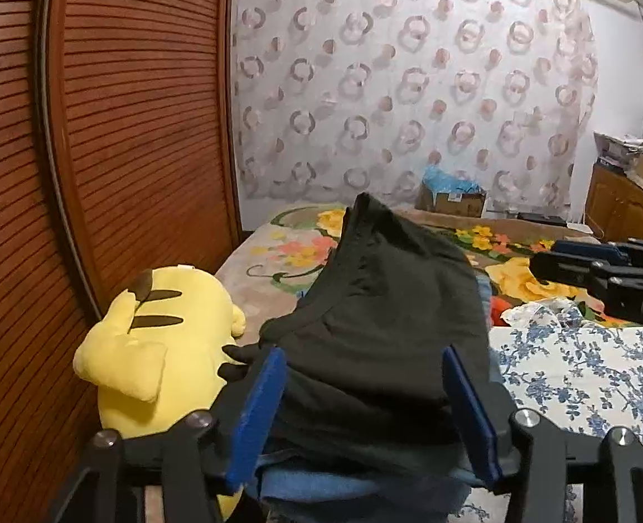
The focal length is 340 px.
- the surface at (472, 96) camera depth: 1695 millimeters
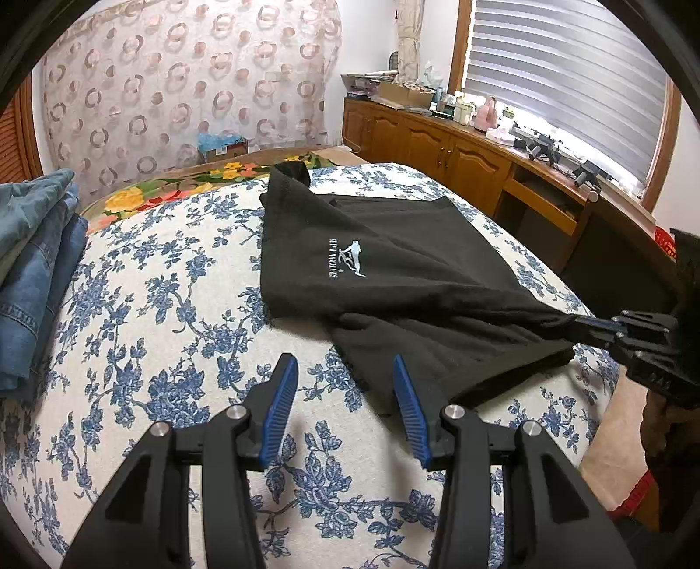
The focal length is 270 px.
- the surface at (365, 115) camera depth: 1707 millimeters
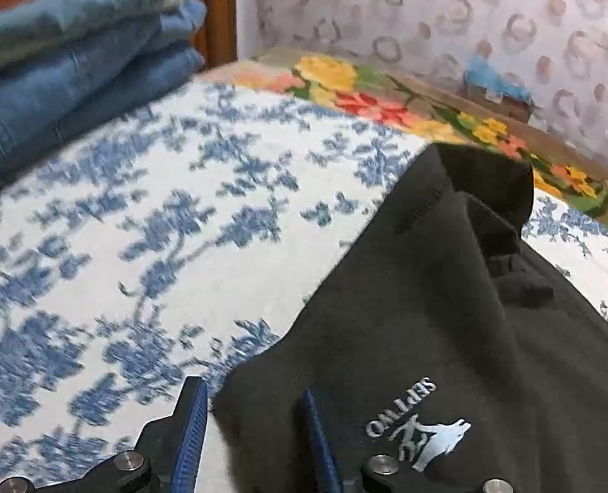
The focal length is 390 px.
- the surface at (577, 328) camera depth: 165 millimeters
